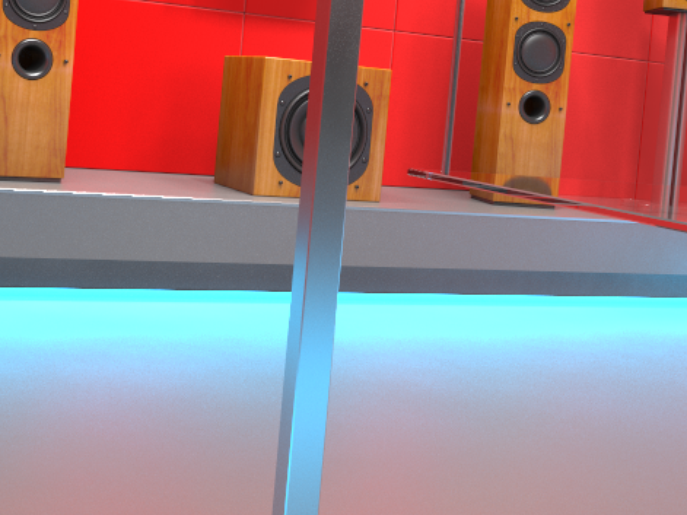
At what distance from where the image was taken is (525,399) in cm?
240

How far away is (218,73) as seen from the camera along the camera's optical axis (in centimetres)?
391

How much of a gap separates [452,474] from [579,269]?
1.79m

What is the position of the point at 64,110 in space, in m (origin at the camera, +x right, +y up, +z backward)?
(-0.68, 0.36, -3.23)

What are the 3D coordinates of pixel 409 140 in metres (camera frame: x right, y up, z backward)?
(0.21, 0.38, -4.19)

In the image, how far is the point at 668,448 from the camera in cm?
211

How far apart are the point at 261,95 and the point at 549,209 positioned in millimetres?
973

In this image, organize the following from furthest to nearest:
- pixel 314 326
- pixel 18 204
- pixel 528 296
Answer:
pixel 528 296 → pixel 18 204 → pixel 314 326

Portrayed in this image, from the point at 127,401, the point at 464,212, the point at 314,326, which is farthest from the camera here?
the point at 464,212

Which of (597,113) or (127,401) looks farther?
(597,113)

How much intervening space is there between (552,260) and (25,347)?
1.55m

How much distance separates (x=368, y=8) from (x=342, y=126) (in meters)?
3.27

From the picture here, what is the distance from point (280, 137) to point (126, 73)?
2.25 ft

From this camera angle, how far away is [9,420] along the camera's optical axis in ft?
6.58

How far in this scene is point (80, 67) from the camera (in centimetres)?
376

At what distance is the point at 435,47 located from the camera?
4176 mm

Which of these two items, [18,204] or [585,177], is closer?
[18,204]

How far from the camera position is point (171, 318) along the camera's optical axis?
2942 mm

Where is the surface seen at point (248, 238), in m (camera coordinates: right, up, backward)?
(-0.23, 0.05, -3.19)

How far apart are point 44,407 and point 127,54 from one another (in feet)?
6.24

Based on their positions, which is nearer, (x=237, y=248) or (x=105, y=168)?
(x=237, y=248)

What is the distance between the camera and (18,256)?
299cm

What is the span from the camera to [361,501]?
1.73 m
